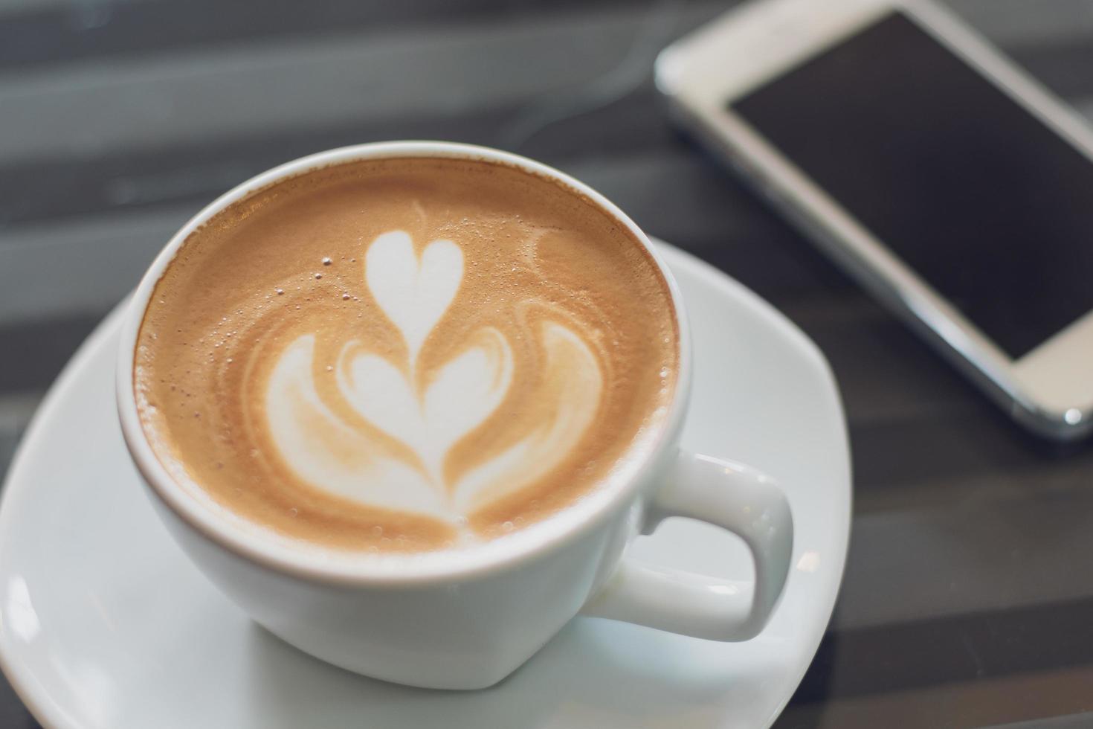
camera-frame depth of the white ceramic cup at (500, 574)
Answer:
29.7 centimetres
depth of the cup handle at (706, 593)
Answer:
32.9 centimetres
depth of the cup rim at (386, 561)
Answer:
30.0 centimetres
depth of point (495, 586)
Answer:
29.9 centimetres
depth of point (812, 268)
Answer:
42.5 centimetres
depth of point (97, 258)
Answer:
42.7 centimetres
